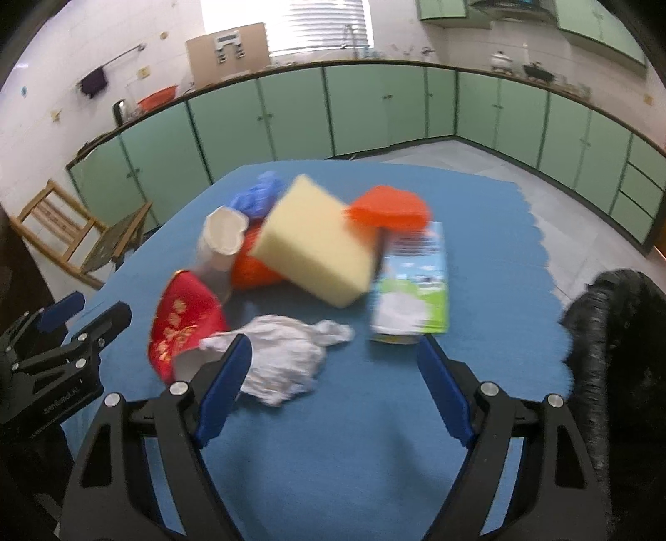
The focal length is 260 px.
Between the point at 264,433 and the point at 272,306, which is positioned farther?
the point at 272,306

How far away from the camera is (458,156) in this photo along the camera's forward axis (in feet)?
5.589

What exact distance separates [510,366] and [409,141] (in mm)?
2129

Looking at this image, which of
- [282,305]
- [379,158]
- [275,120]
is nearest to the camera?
[282,305]

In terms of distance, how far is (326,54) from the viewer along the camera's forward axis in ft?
4.640

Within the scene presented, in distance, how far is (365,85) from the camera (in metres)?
1.393

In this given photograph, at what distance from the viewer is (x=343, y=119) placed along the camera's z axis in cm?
151.3

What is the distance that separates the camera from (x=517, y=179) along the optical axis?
1389 millimetres

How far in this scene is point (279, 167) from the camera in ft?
1.516

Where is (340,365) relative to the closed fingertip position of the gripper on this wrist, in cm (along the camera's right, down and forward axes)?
(0.3, 2.9, 4.3)

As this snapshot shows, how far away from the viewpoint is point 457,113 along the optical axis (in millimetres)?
1830

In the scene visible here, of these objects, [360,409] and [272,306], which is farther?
[272,306]

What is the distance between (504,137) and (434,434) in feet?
7.515

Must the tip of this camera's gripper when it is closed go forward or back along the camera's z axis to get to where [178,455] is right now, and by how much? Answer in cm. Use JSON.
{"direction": "back", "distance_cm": 8.6}

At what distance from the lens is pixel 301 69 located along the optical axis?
1175 millimetres

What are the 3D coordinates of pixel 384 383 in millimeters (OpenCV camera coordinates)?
(33, 74, 158)

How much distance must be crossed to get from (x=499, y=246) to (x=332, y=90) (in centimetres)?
161.0

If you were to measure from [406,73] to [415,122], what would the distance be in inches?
16.90

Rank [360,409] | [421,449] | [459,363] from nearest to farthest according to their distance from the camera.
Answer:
[459,363] < [421,449] < [360,409]

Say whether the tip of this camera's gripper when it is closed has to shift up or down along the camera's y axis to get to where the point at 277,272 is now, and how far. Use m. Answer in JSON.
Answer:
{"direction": "up", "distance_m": 0.037}

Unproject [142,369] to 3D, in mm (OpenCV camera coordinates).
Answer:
(-173, 87, 169)

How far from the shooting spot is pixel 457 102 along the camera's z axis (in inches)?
68.78

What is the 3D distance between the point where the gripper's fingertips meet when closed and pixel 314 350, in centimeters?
3.3

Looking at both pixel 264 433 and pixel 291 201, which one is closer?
pixel 264 433

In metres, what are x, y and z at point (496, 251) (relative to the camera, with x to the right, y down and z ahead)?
(0.169, -0.022, 0.228)

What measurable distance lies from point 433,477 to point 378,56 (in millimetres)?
2584

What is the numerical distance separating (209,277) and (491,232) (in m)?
0.289
